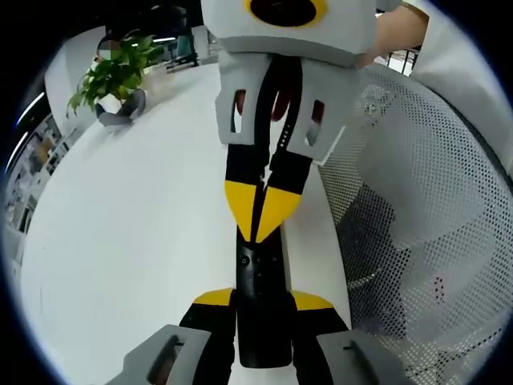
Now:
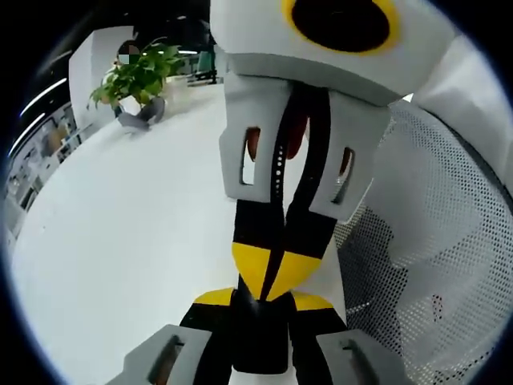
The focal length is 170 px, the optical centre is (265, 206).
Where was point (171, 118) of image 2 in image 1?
[154, 108]
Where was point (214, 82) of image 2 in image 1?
[196, 64]
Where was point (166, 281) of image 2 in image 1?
[170, 284]
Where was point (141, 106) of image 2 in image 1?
[121, 102]
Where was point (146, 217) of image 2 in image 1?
[140, 219]
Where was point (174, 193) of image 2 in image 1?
[164, 188]
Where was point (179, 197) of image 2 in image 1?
[171, 192]
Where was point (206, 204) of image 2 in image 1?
[198, 195]
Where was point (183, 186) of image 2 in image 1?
[172, 179]
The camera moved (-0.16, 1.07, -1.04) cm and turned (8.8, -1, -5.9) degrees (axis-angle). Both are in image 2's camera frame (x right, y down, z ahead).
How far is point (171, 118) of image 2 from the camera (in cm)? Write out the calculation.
Match in image 1: (154, 108)
Lens distortion: too large to triangulate
Depth by eye ≈ 43.7 cm
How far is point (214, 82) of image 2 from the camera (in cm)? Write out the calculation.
Match in image 1: (196, 64)
Lens distortion: too large to triangulate
Depth by eye ≈ 142.5 cm
